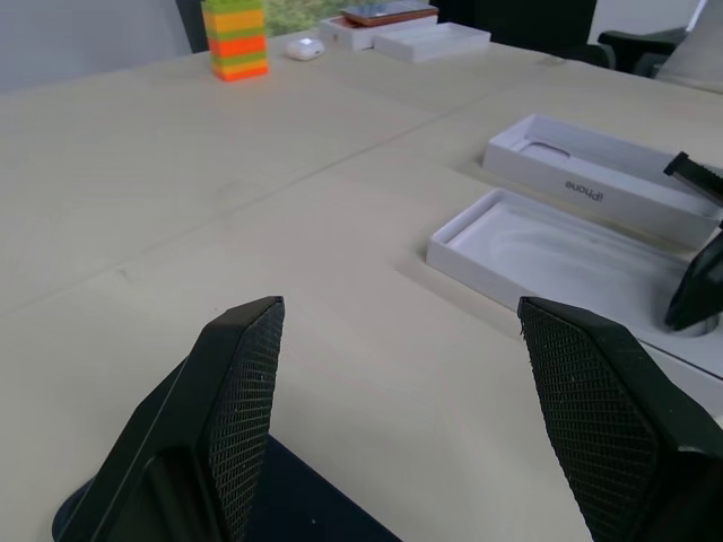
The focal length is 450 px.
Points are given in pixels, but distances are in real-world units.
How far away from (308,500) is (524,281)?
18.3cm

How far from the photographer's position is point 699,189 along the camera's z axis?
28.3 cm

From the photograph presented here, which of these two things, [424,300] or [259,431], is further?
[424,300]

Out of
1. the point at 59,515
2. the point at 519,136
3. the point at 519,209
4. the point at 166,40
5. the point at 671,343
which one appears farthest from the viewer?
the point at 166,40

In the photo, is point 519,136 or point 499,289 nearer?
point 499,289

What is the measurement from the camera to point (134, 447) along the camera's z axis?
0.192ft

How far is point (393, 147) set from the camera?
1.387ft

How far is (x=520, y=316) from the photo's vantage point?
0.11m

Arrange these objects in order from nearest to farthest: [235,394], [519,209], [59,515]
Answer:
1. [235,394]
2. [59,515]
3. [519,209]

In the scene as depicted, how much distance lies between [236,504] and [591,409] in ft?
0.19

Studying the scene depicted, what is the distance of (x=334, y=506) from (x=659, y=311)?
0.716ft

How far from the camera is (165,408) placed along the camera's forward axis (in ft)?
0.20

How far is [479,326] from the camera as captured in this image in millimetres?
252

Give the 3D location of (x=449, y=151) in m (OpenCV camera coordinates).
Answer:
(0.081, -0.114, 0.420)

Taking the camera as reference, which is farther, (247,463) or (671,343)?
(671,343)

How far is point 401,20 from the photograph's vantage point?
0.68m

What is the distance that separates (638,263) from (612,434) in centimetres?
27.9

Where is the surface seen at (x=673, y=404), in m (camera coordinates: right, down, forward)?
(0.044, 0.019, 0.062)

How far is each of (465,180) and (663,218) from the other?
0.15 metres

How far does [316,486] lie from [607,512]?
0.13 m

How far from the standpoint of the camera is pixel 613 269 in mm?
292

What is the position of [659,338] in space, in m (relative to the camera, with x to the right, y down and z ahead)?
(0.164, 0.036, 0.244)

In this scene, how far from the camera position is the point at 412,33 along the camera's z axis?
0.69 metres
